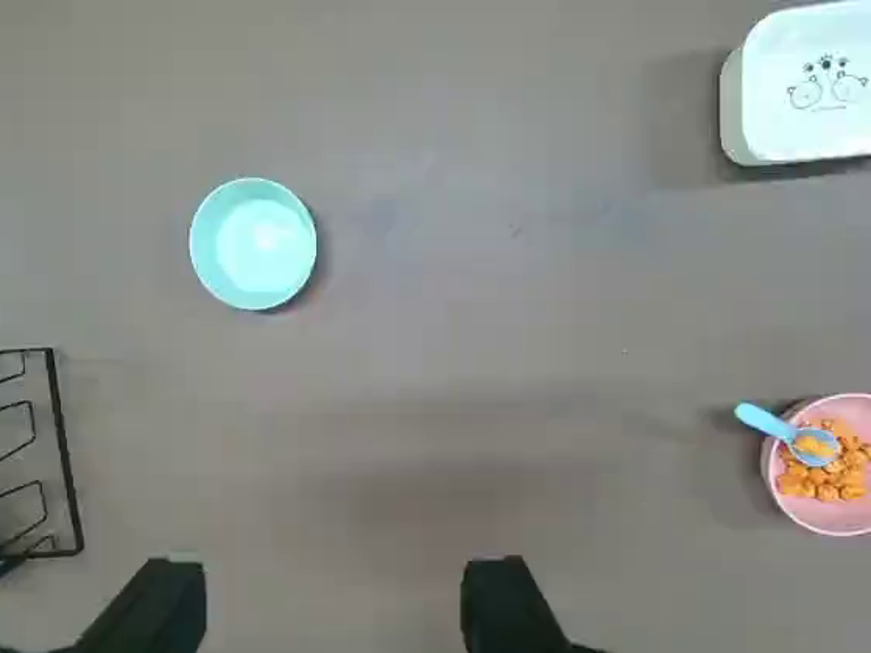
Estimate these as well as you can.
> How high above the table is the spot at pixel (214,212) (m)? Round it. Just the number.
0.03
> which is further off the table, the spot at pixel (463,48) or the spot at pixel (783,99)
spot at pixel (783,99)
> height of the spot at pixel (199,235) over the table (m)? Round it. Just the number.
0.04
